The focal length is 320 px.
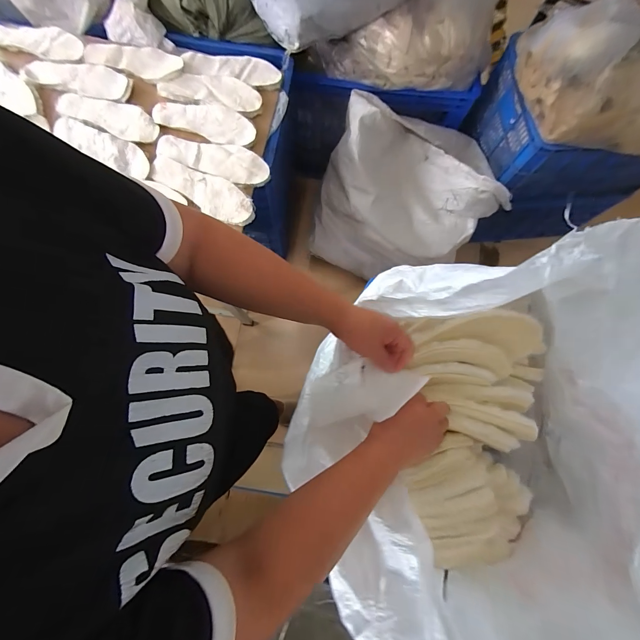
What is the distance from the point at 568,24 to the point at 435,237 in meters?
0.566

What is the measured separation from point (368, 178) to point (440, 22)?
1.343 feet

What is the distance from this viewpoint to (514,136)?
0.963m

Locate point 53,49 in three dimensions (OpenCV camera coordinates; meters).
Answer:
(-0.688, -0.698, 0.819)

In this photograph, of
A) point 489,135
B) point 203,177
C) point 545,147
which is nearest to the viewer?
point 203,177

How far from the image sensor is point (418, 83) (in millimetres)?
922

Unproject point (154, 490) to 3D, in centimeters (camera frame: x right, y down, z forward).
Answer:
(-11.8, 12.2, 22.6)

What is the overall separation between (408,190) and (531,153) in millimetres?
341

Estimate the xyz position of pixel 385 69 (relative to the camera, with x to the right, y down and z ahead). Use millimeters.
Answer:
(185, -711, 904)

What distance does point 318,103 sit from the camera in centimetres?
105.2

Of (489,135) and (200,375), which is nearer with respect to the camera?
(200,375)

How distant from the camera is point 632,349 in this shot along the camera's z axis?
420mm

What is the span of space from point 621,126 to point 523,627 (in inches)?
42.03

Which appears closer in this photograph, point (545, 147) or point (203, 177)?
point (203, 177)

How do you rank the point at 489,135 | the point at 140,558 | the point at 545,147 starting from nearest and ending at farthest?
the point at 140,558
the point at 545,147
the point at 489,135

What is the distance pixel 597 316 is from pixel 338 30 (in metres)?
0.892

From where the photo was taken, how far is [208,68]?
82.2 cm

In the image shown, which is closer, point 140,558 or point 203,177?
point 140,558

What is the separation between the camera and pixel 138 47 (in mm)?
825

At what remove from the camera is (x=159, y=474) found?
0.762 feet

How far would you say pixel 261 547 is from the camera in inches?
12.41

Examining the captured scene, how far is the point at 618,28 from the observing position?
27.65 inches

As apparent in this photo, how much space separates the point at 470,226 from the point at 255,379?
95.3cm
